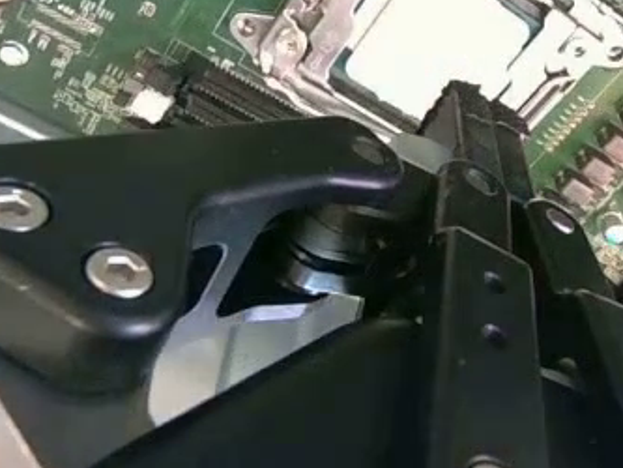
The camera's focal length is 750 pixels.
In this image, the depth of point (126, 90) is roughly 23.3 cm.
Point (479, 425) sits 6.9 cm from the camera.
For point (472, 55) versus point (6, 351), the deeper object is point (472, 55).
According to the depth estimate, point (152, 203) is 8.3 cm from the camera.
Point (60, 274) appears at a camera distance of 7.1 cm.
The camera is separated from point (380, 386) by 7.9 cm.
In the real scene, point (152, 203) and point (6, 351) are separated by 2.0 cm, point to point.
